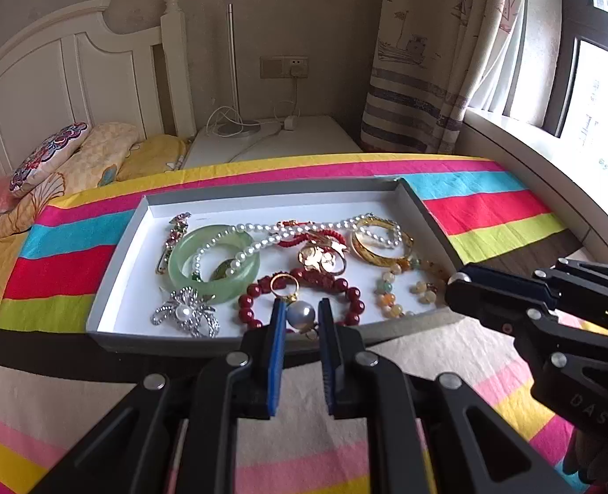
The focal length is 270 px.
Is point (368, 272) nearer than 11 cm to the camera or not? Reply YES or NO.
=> NO
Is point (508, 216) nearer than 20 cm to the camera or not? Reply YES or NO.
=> NO
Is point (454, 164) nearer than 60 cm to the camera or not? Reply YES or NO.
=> YES
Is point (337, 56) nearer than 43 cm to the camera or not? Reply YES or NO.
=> NO
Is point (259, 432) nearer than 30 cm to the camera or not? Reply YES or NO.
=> YES
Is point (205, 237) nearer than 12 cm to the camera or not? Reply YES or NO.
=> NO
